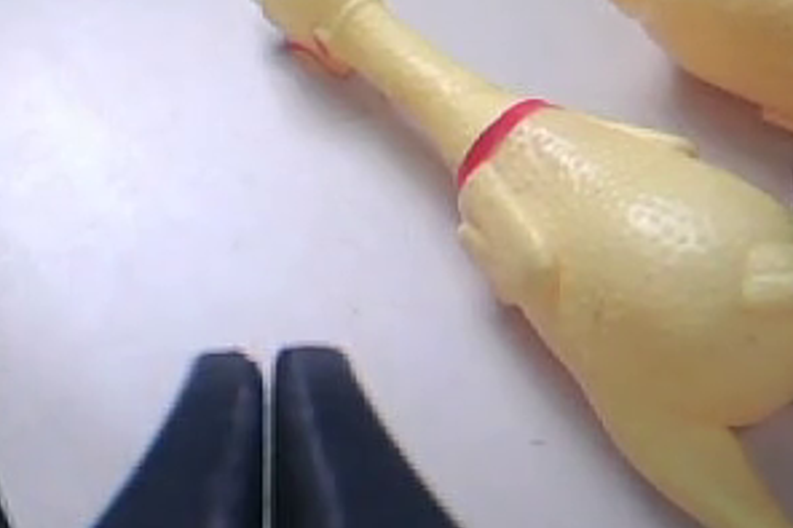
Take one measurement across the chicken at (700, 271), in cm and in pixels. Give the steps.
True span ≈ 8.3 cm
Edge pixels: (576, 379), (779, 204)
Span in pixels = √((779 - 576)² + (379 - 204)²) = 268 px
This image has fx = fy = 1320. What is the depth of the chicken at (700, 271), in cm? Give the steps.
Distance from the camera = focal length × true span / span in pixels = 1320 × 8.3 / 268 = 40.9 cm
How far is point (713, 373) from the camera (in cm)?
39.1
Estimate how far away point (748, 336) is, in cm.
38.6
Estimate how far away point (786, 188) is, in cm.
49.8
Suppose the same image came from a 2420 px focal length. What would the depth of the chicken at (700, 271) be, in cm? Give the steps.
Distance from the camera = focal length × true span / span in pixels = 2420 × 8.3 / 268 = 74.9 cm
